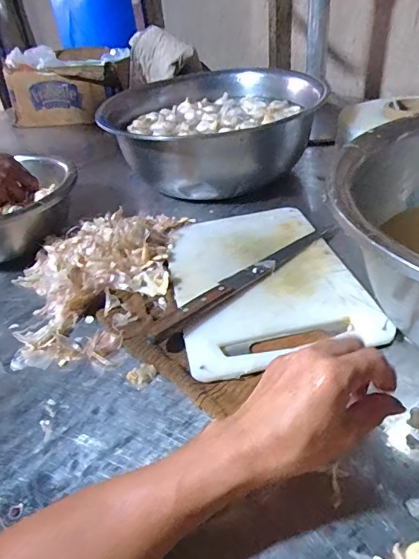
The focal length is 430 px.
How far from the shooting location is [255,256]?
2.102 ft

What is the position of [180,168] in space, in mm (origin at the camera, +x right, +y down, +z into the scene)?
(-52, -197, 770)

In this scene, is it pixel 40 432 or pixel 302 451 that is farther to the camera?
pixel 40 432

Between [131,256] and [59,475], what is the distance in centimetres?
32.3

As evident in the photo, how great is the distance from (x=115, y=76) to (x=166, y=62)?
0.18 m

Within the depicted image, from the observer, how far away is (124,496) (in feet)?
1.02

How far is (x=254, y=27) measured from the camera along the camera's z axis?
5.117 ft

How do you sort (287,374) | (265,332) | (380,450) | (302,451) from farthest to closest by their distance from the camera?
1. (265,332)
2. (380,450)
3. (287,374)
4. (302,451)

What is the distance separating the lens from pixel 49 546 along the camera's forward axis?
0.29 m

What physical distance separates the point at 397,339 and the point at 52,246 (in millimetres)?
521

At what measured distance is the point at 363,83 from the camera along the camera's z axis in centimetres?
130.6

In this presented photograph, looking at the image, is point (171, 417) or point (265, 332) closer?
point (171, 417)

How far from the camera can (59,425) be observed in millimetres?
459

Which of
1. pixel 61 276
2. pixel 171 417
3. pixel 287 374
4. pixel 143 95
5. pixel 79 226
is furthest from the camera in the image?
pixel 143 95

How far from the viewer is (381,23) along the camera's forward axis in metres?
1.19

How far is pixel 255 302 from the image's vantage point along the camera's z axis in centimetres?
55.7

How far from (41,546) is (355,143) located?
548mm

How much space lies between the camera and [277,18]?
1.32 m

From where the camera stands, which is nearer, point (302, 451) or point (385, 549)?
point (302, 451)

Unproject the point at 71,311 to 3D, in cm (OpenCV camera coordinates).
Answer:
(-18.6, 4.4, 58.5)

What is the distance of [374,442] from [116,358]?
300 mm

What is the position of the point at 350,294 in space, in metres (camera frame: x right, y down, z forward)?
(0.181, 0.019, 0.553)

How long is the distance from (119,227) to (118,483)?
0.41 meters
